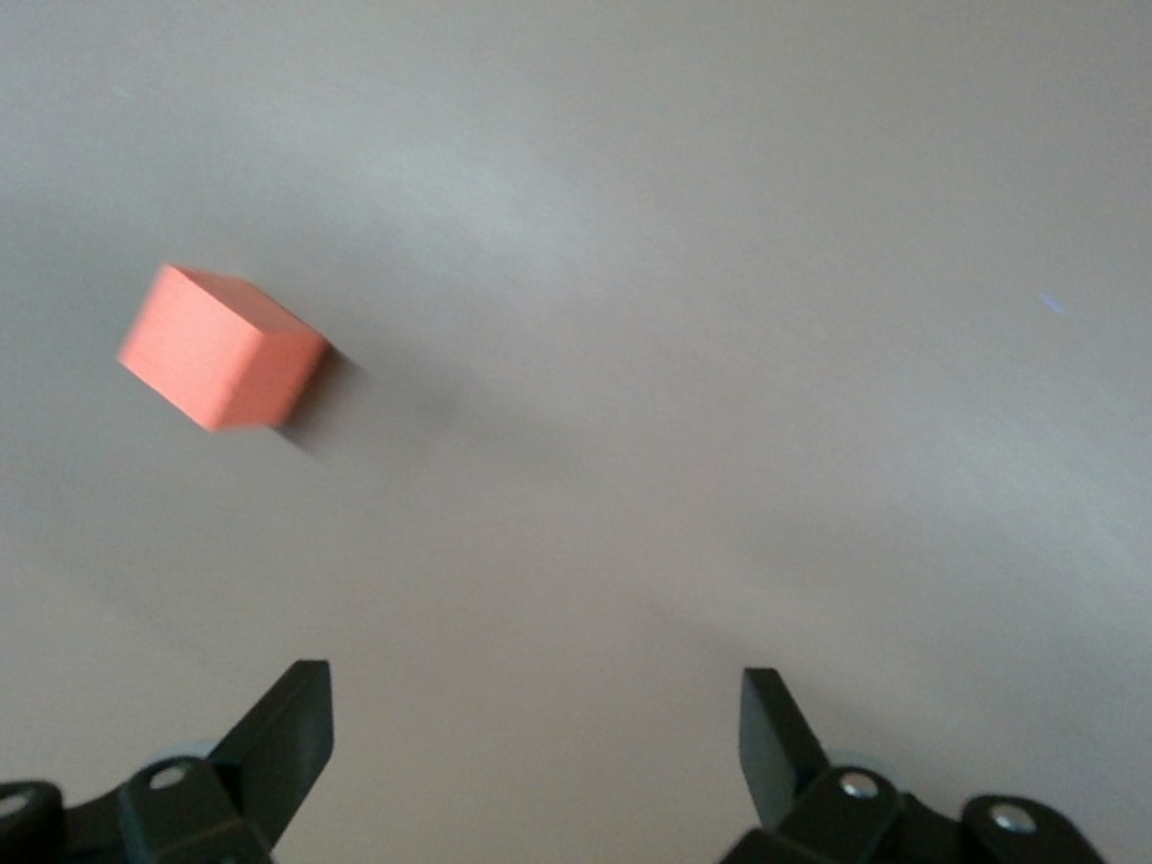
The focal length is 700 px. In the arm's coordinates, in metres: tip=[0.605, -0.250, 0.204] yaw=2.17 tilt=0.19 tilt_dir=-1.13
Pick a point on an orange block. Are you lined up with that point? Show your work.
Orange block: pixel (209, 342)
Spot straight below the gripper: (636, 533)
Gap right in the picture ≈ -0.205 m
Gap up in the picture ≈ 0.102 m
Picture right, in the arm's axes = (cos(yaw), sin(yaw)) = (cos(2.17), sin(2.17)) = (-0.564, 0.826)
Picture up, in the arm's axes = (-sin(yaw), cos(yaw)) = (-0.826, -0.564)
Move = gap right × picture right + gap up × picture up = -0.205 × (-0.564, 0.826) + 0.102 × (-0.826, -0.564) = (0.031, -0.227) m
New position = tip + move = (0.605, -0.250) + (0.031, -0.227) = (0.636, -0.477) m
Distance to move = √(0.031² + (-0.227)²) = 0.229 m
Lined up (within 0.02 m)? 0.229 ≥ 0.02, so no
